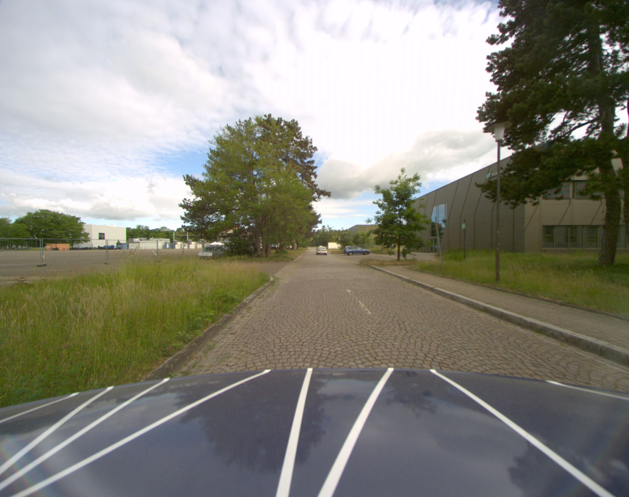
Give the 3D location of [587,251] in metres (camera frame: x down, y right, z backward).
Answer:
(0.32, 24.53, -21.99)

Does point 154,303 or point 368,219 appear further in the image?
point 368,219

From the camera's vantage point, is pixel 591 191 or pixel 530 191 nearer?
pixel 591 191

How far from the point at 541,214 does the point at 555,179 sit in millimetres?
16528

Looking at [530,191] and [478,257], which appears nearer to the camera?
[530,191]

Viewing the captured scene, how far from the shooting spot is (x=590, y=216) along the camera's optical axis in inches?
864

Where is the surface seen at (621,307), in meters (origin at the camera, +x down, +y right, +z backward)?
(1.26, 6.57, -5.24)

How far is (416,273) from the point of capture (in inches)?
526

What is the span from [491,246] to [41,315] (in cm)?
3231

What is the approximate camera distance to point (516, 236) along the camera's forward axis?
22831 mm

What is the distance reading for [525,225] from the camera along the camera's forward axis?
22002 mm

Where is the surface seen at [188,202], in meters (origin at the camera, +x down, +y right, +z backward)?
(-5.38, -14.71, -27.61)

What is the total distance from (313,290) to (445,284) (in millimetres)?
5316

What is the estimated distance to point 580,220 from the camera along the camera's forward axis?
2198 cm

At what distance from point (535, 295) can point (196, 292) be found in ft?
30.1

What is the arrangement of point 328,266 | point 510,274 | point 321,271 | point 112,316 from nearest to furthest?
point 112,316 < point 510,274 < point 321,271 < point 328,266

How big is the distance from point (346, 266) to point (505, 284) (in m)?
11.4

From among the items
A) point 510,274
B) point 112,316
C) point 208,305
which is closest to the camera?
point 112,316

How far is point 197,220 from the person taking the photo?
2785 centimetres

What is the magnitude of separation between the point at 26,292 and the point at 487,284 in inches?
539

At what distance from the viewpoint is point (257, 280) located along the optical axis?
30.2 ft

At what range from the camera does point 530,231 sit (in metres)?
21.9

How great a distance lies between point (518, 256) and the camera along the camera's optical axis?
20.6 meters
